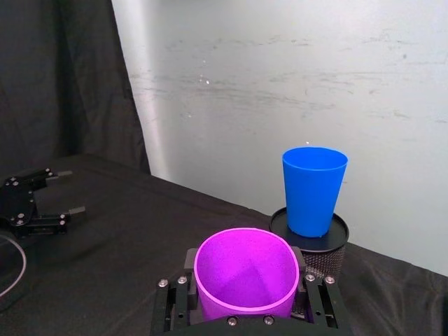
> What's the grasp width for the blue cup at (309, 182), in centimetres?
about 5.0 cm
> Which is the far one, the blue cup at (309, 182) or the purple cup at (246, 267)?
the blue cup
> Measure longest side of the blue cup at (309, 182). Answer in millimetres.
about 95 mm
